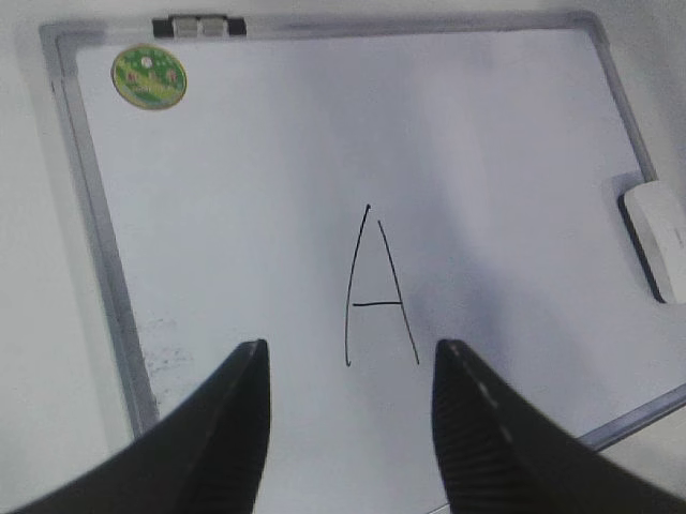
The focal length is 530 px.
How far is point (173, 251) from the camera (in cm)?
39.4
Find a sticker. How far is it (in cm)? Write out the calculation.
Pixel: (148, 77)
Opposite edges: (112, 77), (185, 77)
Span in pixels = 185 - 112 = 73 px
Real span ~ 5.5 cm
Depth = focal length * real span / span in pixels = 530 * 5.5 / 73 = 39.9 cm
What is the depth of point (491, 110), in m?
0.55
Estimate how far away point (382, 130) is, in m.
0.49
